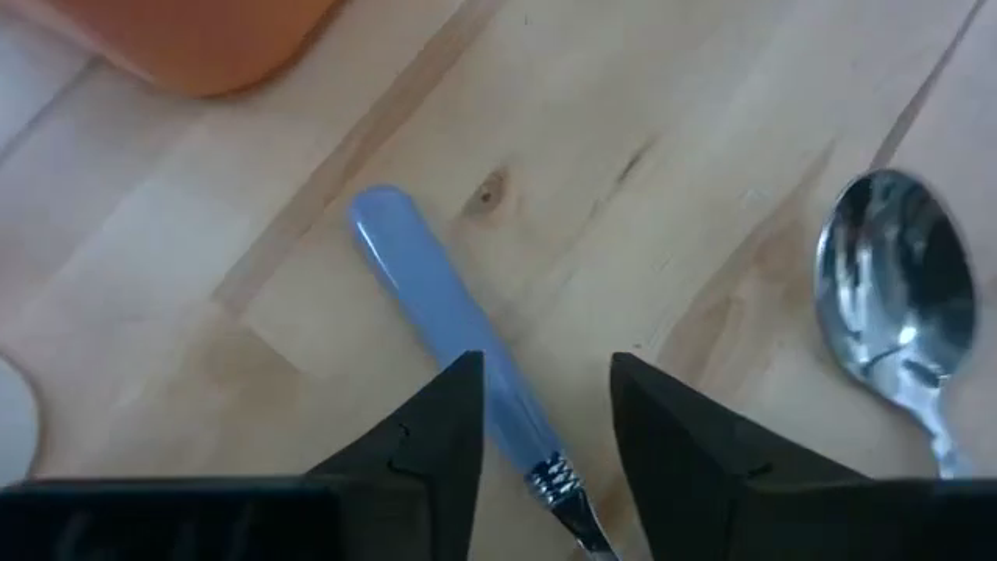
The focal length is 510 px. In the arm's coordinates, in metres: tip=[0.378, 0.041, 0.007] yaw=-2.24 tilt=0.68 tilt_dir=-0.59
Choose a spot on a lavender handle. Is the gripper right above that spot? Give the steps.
Lavender handle: pixel (499, 398)
Spot straight below the gripper: (548, 383)
Error right in the image ≈ -0.012 m
Error up in the image ≈ -0.004 m
Image right, in the arm's axes = (cos(yaw), sin(yaw)) = (cos(-2.24), sin(-2.24)) = (-0.620, -0.784)
Image up, in the arm's axes = (-sin(yaw), cos(yaw)) = (0.784, -0.620)
Move = error right × image right + error up × image up = -0.012 × (-0.620, -0.784) + (-0.004) × (0.784, -0.620) = (0.004, 0.012) m
Goal = tip + move = (0.378, 0.041) + (0.004, 0.012) = (0.382, 0.053) m
Length of the move = √(0.004² + 0.012²) = 0.013 m
Lined up (within 0.02 m)? 0.013 < 0.02, so yes
